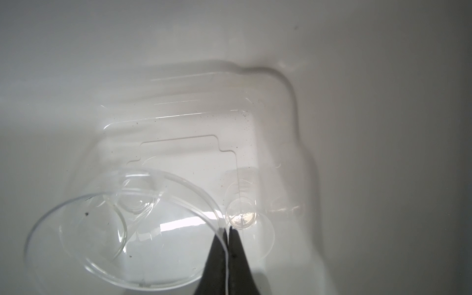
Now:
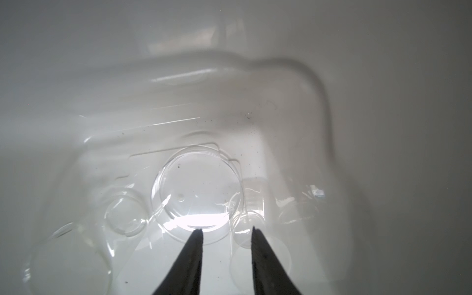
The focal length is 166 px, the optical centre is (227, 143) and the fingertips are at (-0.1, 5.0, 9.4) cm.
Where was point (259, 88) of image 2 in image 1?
[252, 90]
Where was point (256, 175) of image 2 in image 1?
[249, 165]
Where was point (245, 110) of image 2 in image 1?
[241, 108]
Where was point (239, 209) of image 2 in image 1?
[234, 194]
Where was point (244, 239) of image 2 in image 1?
[237, 221]
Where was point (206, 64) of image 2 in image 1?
[207, 68]
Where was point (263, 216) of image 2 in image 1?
[255, 201]
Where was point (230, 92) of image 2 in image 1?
[228, 92]
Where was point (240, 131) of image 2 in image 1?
[237, 126]
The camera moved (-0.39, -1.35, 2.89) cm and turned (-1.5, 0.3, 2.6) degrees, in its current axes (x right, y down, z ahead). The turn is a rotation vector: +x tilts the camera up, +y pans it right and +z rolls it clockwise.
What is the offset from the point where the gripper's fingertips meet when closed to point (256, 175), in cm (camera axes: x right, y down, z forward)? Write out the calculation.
Match in image 1: (249, 165)
Lens distortion: small
Without the rotation = (249, 165) rotated by (1.5, -0.3, -2.6) degrees = (249, 160)
Disparity in y = 160 − 175 = -15 px
Pixels from centre = 160 − 143 = 17 px
Depth = (focal length × move down − pixels from centre × move ahead) / disparity = (166 × (-1.35) − 17 × 2.89) / (-15) = (-224.1 − 49.13) / (-15) = -273.23 / (-15) = 18.2 cm
Right of the camera ≈ 3.1 cm
Down from the camera ≈ 3.3 cm
Offset = (right, down, depth) − fingertips = (3.1, 3.3, 18.2) − (-0.1, 5.0, 9.4) = (3.2, -1.7, 8.8) cm
Is that point where the fingertips would close? no
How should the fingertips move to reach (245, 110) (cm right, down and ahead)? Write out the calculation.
Match in image 1: (241, 108)
Lens distortion: small
Without the rotation = (241, 108) rotated by (1.5, -0.3, -2.6) degrees = (238, 103)
Disparity in x = 238 − 245 = -7 px, too small to triangulate
Estimated depth ≈ 17.0 cm
Right of the camera = (x − centre x) × depth / focal length = (245 − 227) × 17.0 / 166 = 1.8 cm
Down from the camera = (y − centre y) × depth / focal length = (110 − 143) × 17.0 / 166 = -3.4 cm
Offset = (right, down, depth) − fingertips = (1.8, -3.4, 17.0) − (-0.1, 5.0, 9.4) = (1.9, -8.4, 7.6) cm
Is that point where the fingertips would close? no
